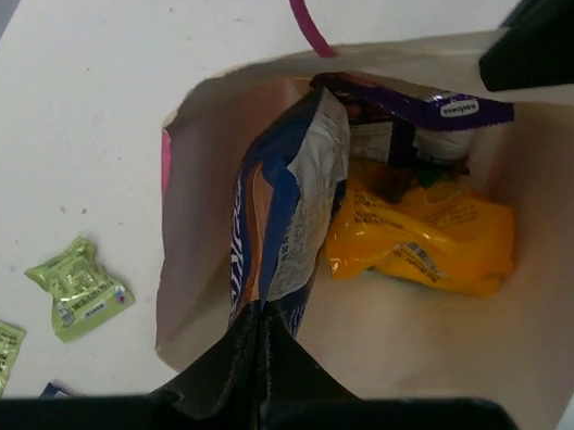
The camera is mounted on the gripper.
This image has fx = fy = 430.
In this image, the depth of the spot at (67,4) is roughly 511 millimeters.
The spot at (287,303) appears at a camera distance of 144 millimeters.
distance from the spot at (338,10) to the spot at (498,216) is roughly 304 millimeters
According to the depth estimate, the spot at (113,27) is 498 millimeters from the camera.
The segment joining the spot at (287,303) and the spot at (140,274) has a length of 351 millimeters.
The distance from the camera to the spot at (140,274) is 455 millimeters.
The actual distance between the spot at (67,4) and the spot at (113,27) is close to 69 millimeters.
